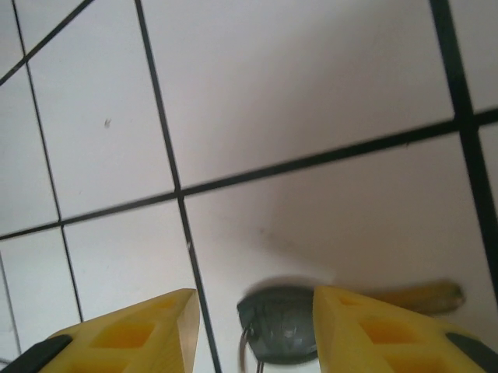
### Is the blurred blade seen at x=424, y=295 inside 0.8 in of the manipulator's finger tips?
no

